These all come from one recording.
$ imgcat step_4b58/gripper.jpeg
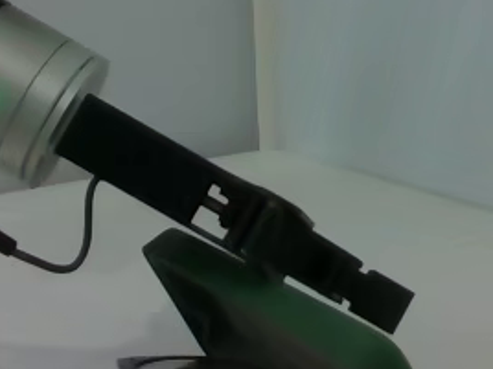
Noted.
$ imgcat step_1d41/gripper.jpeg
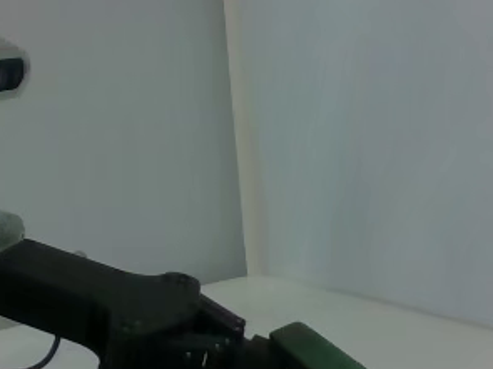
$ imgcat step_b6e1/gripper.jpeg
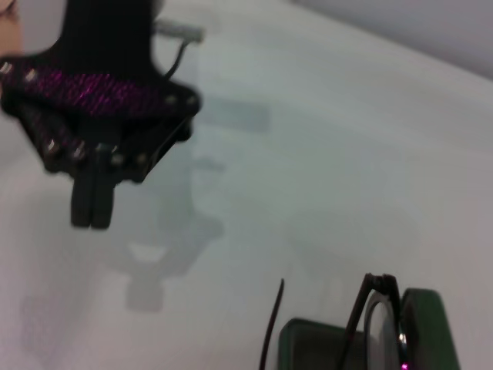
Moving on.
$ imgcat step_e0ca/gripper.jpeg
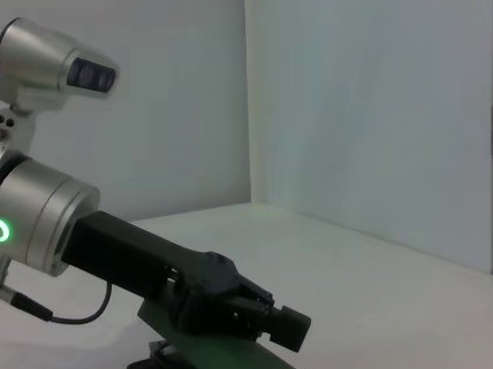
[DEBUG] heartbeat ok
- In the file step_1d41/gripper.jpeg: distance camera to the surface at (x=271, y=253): 99.6 cm
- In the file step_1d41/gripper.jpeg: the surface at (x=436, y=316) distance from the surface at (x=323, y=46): 24.7 cm
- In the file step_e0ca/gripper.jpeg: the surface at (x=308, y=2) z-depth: 84.6 cm
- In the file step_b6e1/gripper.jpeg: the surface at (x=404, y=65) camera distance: 67.3 cm
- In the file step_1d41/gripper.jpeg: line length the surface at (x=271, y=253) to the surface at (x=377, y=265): 15.6 cm
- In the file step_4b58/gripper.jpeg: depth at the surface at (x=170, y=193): 41.4 cm
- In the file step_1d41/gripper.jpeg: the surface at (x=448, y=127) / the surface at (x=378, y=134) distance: 8.0 cm
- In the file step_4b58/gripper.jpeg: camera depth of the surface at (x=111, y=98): 93.5 cm
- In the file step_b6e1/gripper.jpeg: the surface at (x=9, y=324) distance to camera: 27.9 cm
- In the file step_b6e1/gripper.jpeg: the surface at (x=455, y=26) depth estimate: 64.3 cm
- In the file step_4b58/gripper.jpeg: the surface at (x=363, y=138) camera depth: 90.2 cm
